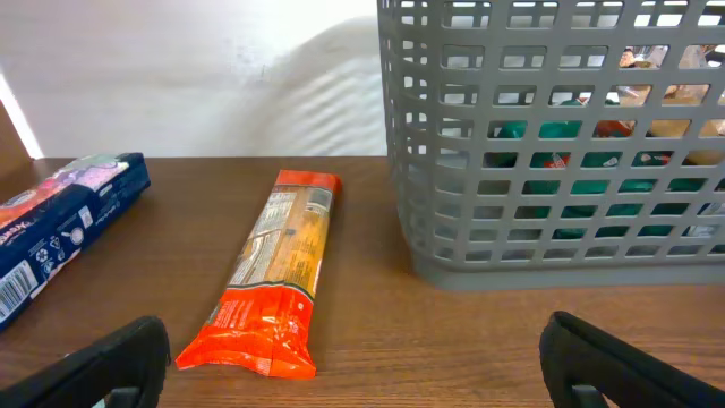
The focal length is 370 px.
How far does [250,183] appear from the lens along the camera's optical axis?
53.9cm

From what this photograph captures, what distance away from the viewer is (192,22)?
521 millimetres

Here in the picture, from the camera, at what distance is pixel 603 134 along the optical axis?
24.7 centimetres

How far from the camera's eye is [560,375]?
8.8 centimetres

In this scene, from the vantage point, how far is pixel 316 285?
324mm

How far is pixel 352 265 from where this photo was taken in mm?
381

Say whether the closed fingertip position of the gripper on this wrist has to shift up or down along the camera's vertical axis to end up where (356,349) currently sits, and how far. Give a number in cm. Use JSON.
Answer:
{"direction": "down", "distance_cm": 8.1}

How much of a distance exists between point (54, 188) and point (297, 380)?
0.340 m

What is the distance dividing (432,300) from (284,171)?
265 millimetres

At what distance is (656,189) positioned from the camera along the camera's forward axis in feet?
0.870

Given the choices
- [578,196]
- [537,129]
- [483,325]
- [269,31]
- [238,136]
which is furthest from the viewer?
[238,136]

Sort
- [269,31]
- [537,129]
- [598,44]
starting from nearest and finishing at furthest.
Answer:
[598,44], [537,129], [269,31]

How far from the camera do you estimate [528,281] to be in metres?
0.338

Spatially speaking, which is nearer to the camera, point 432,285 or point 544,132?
point 544,132

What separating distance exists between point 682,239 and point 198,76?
619 millimetres

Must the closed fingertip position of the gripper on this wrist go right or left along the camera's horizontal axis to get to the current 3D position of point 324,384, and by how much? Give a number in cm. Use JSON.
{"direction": "left", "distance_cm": 2.7}

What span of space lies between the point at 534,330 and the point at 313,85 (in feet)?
1.469

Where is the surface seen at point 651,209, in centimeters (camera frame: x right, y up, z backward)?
(21.9, -0.3, -27.6)

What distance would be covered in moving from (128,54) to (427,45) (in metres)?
0.523

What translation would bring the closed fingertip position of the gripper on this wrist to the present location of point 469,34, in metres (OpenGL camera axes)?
(0.060, 0.128, -0.107)

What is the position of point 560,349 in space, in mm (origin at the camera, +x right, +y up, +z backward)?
(48, -35, -88)

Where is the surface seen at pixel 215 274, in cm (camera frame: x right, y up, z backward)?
(-14.7, -6.9, -36.6)

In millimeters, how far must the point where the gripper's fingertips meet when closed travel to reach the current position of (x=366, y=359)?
207

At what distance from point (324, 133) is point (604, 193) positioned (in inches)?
17.09

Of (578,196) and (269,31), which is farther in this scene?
(269,31)

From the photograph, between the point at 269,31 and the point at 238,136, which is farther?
the point at 238,136

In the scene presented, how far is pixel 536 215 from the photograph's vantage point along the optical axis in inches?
11.26
